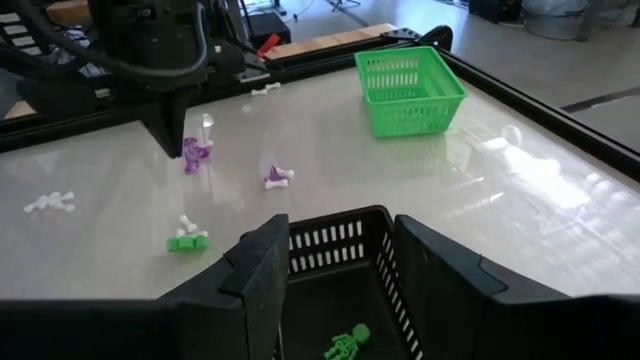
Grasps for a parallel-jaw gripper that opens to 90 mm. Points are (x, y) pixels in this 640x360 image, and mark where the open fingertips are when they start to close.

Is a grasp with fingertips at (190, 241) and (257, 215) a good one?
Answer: No

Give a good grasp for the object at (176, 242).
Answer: [[157, 257], [220, 236]]

